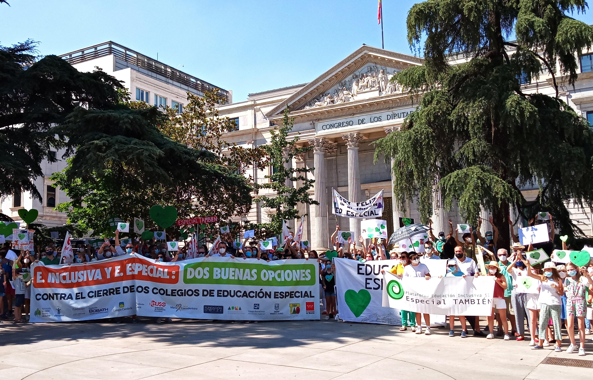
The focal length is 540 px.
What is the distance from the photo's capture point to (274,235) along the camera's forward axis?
2678 cm

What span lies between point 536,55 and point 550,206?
171 inches

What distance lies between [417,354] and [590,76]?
111 feet

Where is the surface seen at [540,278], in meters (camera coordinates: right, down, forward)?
(4.55, 1.64, 10.04)

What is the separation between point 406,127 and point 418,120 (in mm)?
1045

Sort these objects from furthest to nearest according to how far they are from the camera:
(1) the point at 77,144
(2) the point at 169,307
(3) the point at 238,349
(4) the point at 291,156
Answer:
(4) the point at 291,156 → (1) the point at 77,144 → (2) the point at 169,307 → (3) the point at 238,349

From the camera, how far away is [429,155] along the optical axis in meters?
15.5

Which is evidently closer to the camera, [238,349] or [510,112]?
[238,349]

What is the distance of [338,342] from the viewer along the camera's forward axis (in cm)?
1043

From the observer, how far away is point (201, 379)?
7.31 metres

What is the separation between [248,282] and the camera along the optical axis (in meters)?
13.8

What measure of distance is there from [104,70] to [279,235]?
47.3 metres

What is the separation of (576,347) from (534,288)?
123 centimetres

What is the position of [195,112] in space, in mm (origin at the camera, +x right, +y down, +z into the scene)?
(-5356, -4108, 28625)

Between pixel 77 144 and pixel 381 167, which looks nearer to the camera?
pixel 77 144

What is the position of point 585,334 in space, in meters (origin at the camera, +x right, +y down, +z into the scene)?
(6.31, 3.15, 11.77)

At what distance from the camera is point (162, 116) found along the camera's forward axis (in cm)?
1847

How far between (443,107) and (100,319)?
36.0 ft

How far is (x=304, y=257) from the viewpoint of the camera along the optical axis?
61.8 ft

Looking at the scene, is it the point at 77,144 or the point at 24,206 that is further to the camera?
the point at 24,206

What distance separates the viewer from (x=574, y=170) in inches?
557

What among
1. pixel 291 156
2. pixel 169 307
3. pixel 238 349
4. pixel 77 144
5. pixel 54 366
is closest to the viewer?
pixel 54 366

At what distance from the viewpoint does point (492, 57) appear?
52.1 ft
